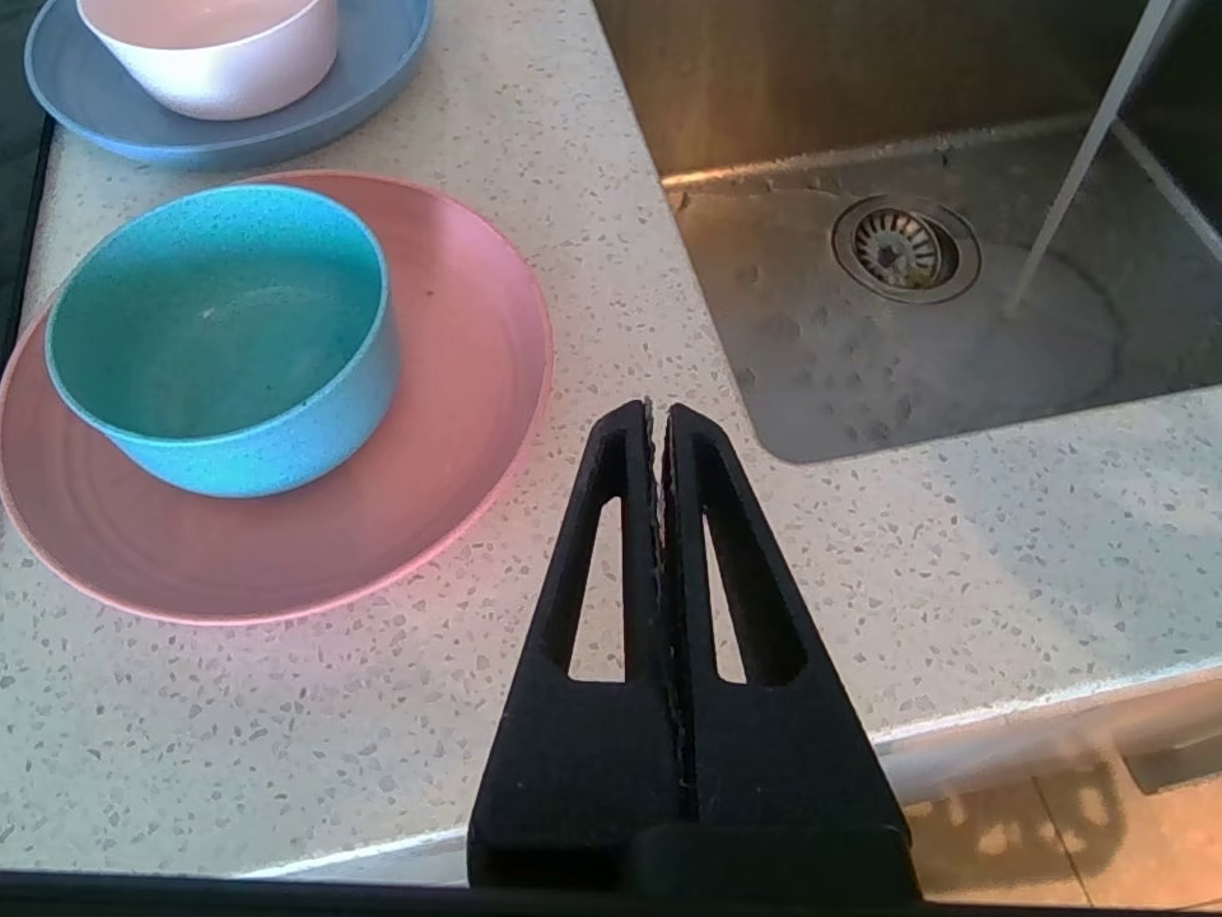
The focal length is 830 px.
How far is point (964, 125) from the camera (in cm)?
71.7
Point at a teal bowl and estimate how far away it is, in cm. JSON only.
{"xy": [223, 352], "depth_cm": 32.8}
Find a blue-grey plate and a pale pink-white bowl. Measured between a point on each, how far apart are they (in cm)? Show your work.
Blue-grey plate: pixel (92, 97), depth ~ 39.5 cm
Pale pink-white bowl: pixel (228, 59), depth ~ 36.9 cm
Gap in the image plane ~ 7.7 cm
Depth gap = 39.5 - 36.9 = 2.6 cm
Straight-line distance = sqrt(gap in the image plane**2 + depth gap**2) = sqrt(7.7**2 + 2.6**2) = 8.1 cm
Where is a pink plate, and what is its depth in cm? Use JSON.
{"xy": [189, 558], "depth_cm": 29.3}
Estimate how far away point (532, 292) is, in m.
0.321
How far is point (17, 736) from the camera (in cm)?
26.7
